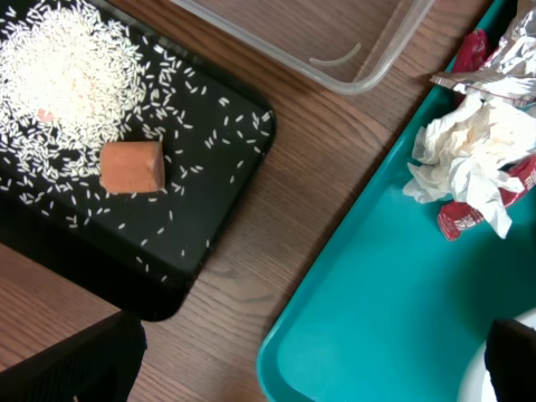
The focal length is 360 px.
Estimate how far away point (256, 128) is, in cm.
27.4
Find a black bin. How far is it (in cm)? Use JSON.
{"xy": [220, 168], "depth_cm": 28.0}
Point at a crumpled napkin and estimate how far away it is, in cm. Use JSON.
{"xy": [482, 145], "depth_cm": 20.9}
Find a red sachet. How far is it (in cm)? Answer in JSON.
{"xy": [461, 218], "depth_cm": 25.9}
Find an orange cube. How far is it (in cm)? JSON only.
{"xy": [132, 165], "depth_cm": 26.0}
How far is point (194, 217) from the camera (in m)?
0.289
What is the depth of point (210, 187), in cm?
28.3
